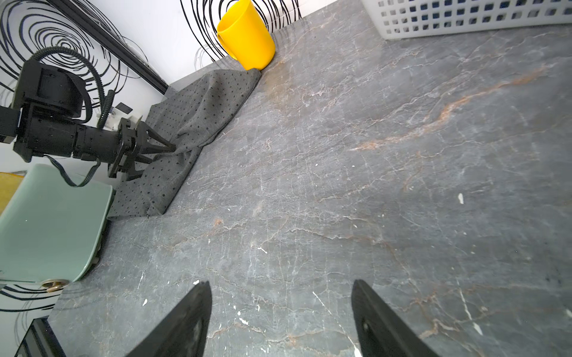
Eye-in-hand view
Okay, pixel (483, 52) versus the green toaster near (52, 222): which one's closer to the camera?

pixel (483, 52)

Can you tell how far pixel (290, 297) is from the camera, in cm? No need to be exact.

about 21 centimeters

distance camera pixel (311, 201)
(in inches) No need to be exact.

about 10 inches

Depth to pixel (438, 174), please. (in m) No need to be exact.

about 0.19 meters

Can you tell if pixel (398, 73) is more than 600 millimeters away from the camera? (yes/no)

no

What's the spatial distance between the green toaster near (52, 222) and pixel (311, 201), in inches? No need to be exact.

about 22 inches

